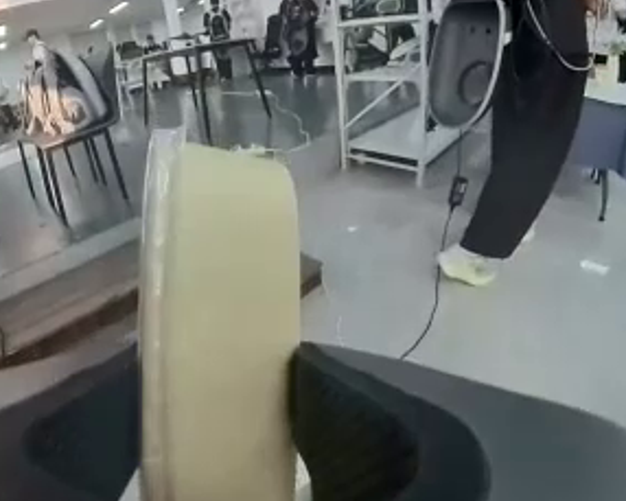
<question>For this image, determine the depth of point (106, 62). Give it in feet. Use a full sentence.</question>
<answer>The range from the camera to point (106, 62) is 3.9 feet.</answer>
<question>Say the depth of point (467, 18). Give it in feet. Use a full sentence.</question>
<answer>In camera coordinates, point (467, 18) has a depth of 3.2 feet.</answer>
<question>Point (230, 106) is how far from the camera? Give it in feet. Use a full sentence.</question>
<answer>The camera sees point (230, 106) at a depth of 10.6 feet.</answer>
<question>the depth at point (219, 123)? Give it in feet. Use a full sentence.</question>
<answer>The estimated depth of point (219, 123) from the camera is 8.7 feet.</answer>
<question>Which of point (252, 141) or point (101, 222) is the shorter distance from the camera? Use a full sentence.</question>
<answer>Checking point (252, 141) against point (101, 222), the one with less depth is point (101, 222).</answer>
